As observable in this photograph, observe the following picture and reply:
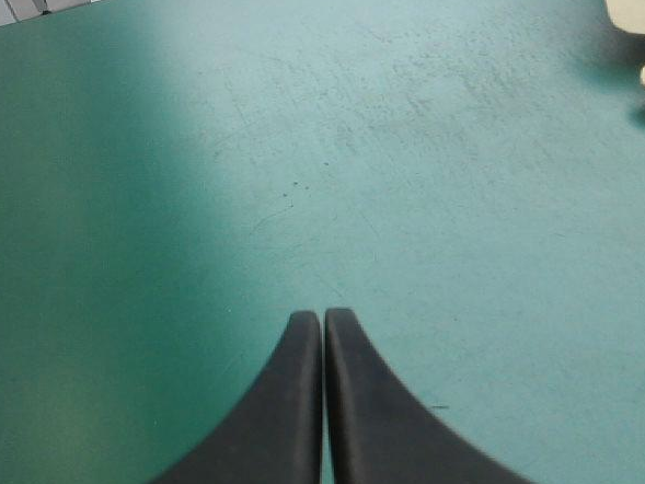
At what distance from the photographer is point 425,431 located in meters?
0.074

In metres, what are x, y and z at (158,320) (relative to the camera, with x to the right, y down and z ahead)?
(-0.099, 0.047, 0.330)

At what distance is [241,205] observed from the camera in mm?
389

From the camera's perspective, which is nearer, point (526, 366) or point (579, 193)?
point (526, 366)

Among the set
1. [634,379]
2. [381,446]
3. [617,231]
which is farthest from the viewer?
[617,231]

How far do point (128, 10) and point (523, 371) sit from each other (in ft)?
1.901

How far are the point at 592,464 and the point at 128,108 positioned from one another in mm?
436

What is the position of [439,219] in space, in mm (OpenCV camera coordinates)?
(78, -15, 362)

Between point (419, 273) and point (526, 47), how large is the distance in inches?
10.98

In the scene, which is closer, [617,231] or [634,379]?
[634,379]

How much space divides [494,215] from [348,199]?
0.098 meters

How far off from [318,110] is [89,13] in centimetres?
35.6

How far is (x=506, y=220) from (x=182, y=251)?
0.706 ft

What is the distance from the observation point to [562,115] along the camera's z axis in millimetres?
420

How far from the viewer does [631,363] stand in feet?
0.940

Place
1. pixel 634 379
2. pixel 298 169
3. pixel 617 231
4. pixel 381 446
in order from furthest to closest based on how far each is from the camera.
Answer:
pixel 298 169 > pixel 617 231 > pixel 634 379 > pixel 381 446

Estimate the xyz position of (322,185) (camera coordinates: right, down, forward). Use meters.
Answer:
(0.000, -0.041, 0.394)

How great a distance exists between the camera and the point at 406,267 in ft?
1.108

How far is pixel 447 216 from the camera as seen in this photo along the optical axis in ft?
1.190

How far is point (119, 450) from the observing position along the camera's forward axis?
28.1 cm

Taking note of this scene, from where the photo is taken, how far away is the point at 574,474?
0.255 metres

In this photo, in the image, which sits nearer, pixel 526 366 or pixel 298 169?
pixel 526 366

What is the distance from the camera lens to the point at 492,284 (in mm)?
325
